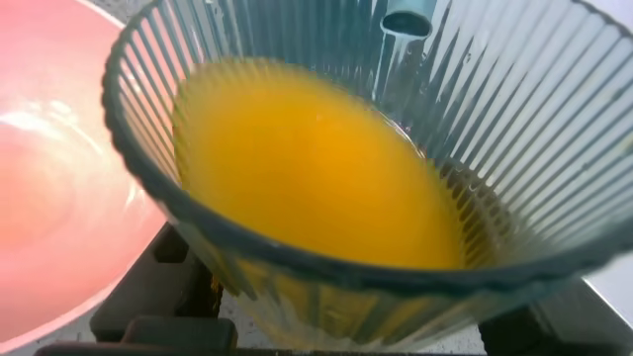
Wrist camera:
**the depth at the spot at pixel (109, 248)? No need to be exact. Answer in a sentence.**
The spot at pixel (109, 248) is at a depth of 14 cm.

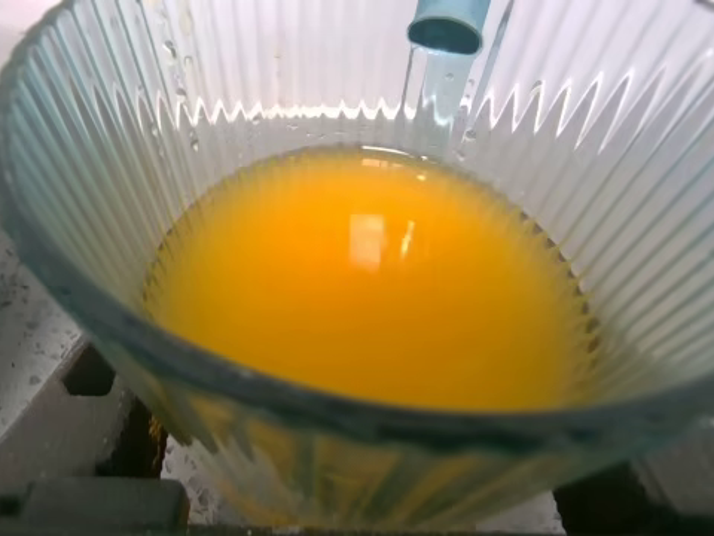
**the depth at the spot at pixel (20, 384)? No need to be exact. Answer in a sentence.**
The spot at pixel (20, 384) is at a depth of 14 cm.

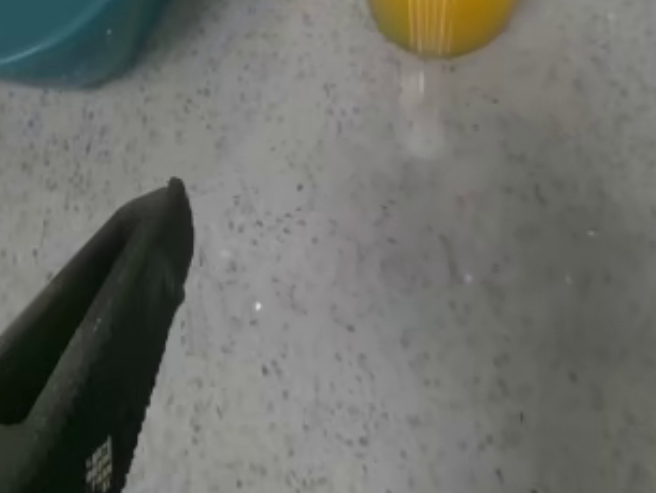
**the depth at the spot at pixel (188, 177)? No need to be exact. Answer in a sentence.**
The spot at pixel (188, 177) is at a depth of 33 cm.

